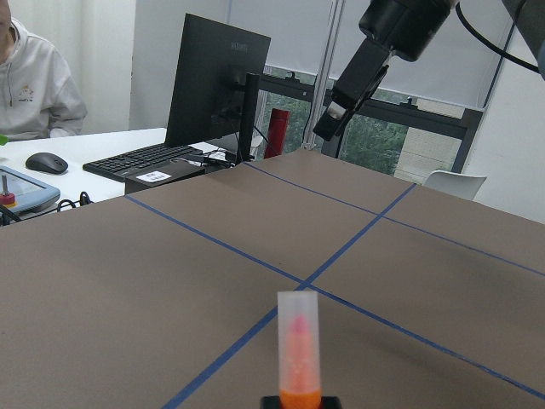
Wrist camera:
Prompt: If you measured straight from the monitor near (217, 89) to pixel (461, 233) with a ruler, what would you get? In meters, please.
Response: approximately 0.731 m

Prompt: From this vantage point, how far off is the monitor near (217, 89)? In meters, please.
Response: approximately 1.101 m

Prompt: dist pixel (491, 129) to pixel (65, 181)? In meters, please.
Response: approximately 2.111 m

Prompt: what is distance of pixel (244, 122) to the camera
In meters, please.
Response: approximately 1.229 m

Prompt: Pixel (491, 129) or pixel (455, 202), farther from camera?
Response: pixel (491, 129)

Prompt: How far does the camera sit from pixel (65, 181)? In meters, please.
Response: approximately 1.017 m

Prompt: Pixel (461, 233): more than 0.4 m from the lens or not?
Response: yes

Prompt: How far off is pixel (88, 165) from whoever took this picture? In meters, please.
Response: approximately 1.117 m

